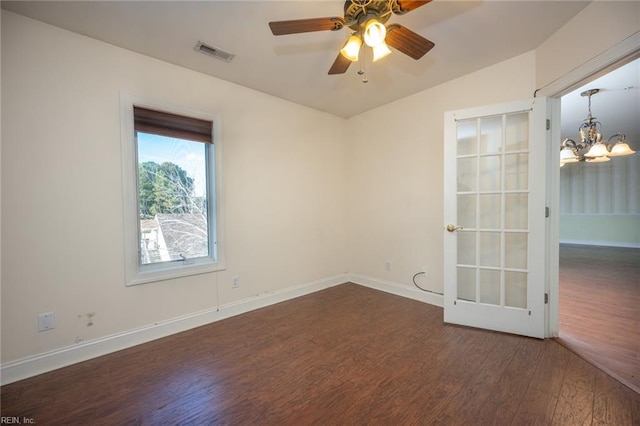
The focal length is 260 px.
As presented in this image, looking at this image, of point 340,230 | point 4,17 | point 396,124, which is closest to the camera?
point 4,17

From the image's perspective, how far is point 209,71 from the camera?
270cm

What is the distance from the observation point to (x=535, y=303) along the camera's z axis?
2301 mm

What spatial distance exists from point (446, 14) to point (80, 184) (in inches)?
125

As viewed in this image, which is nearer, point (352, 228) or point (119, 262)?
point (119, 262)

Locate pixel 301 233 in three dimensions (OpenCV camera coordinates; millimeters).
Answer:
(-262, 291, 3631)

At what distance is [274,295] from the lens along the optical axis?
3.28m

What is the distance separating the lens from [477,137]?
101 inches

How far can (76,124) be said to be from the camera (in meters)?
2.08

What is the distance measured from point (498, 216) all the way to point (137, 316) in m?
3.55

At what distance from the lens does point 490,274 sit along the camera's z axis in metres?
2.54

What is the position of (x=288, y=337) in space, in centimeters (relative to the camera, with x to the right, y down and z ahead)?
(-30, 118, 242)

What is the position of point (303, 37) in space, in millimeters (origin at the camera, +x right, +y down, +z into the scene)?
(-140, -1484, 2164)

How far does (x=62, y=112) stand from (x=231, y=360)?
239 cm

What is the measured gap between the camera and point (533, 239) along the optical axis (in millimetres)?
2312

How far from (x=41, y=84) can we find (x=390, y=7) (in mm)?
2586

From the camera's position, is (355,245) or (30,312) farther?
(355,245)

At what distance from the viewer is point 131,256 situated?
2303mm

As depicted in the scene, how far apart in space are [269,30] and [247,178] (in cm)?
153

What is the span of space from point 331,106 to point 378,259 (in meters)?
2.33

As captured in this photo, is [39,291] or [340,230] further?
[340,230]

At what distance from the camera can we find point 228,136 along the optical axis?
115 inches

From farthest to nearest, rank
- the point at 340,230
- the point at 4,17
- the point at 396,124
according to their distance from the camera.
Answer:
the point at 340,230, the point at 396,124, the point at 4,17
